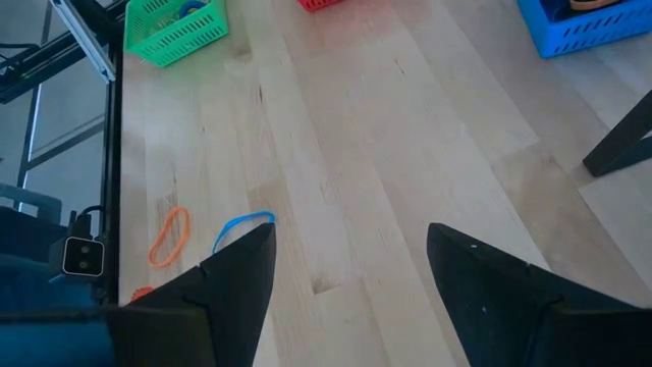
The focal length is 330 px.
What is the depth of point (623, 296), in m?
0.227
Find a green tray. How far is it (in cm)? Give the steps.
Location: (164, 37)
Endpoints: (124, 33), (227, 33)
Apparent size = 227 - 124 = 103 px
Physical size ≈ 15.3 cm
Depth = focal length × physical size / apparent size = 330 × 15.3 / 103 = 49.0 cm
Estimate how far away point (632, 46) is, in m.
0.286
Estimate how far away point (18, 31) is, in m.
2.779
